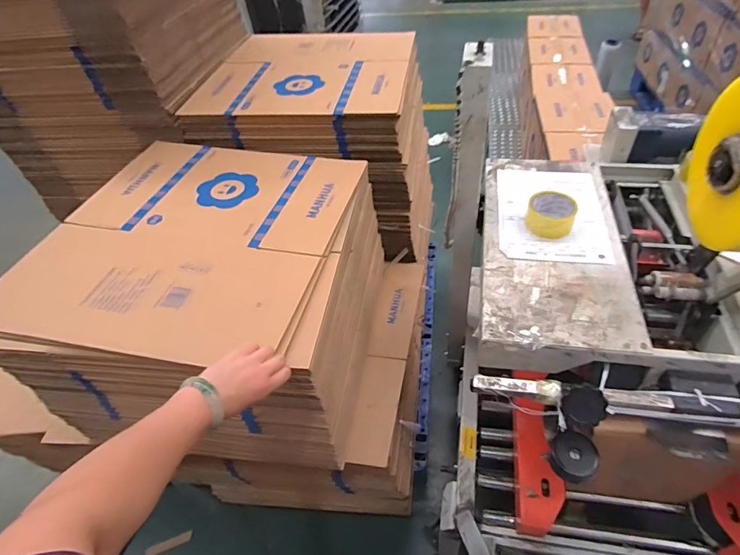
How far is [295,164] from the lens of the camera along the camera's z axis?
1.093 meters

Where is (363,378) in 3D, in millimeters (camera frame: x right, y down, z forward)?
(-13, 251, 1073)

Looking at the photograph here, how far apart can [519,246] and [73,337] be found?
0.797 meters

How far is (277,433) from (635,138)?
1.022 meters

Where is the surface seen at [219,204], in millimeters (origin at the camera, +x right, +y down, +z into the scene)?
(-338, -166, 1002)

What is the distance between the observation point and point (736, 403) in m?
0.617

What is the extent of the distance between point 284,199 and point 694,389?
86.6 centimetres

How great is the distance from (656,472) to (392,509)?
711 millimetres

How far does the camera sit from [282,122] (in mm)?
1150

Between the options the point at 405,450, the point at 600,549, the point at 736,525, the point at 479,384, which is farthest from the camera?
the point at 405,450

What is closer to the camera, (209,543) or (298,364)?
(298,364)

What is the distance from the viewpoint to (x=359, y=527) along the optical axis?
4.516 ft

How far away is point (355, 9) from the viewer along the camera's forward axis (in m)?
2.301

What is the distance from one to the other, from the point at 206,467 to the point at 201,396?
0.785m

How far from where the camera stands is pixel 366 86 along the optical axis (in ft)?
3.962

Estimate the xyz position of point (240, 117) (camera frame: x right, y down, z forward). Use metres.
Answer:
(-0.341, -0.425, 1.170)

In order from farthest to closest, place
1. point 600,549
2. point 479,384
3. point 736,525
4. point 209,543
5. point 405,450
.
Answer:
1. point 209,543
2. point 405,450
3. point 600,549
4. point 736,525
5. point 479,384

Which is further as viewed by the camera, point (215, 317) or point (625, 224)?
point (625, 224)

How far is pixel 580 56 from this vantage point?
192.1 cm

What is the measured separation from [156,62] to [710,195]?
1.252 meters

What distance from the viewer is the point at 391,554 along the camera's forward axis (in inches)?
52.79

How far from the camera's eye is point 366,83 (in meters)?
1.218

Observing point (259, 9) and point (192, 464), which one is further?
point (259, 9)
